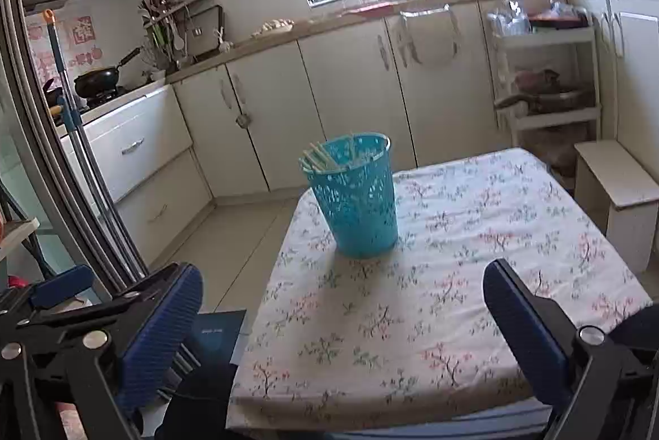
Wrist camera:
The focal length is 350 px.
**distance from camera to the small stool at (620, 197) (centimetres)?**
About 65.7 cm

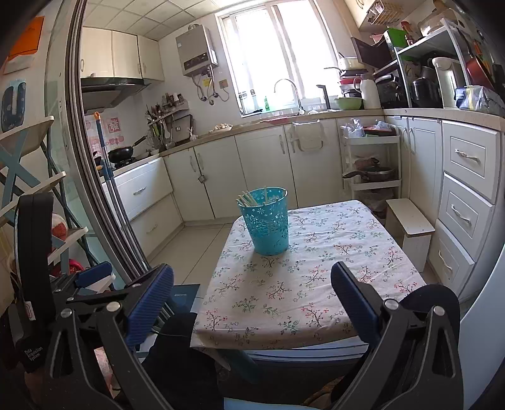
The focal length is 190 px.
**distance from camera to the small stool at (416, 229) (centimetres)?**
About 63.9 cm

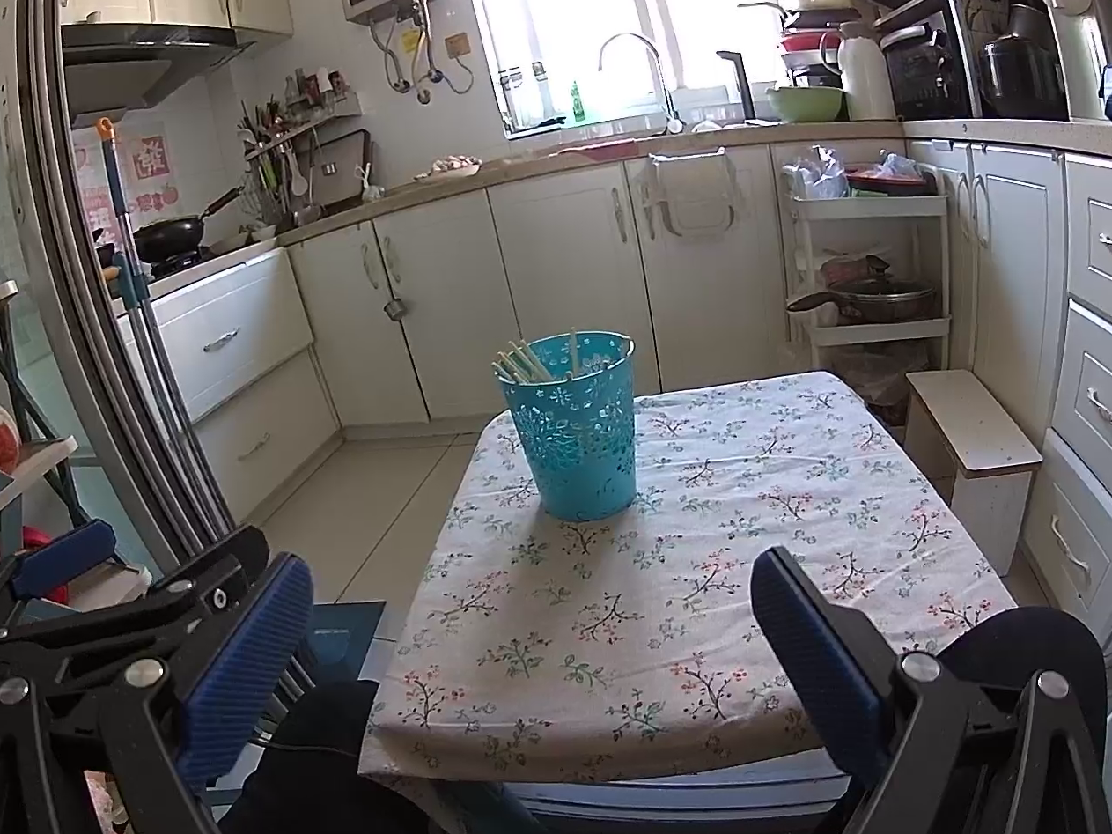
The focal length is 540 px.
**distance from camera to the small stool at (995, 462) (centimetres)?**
About 62.5 cm

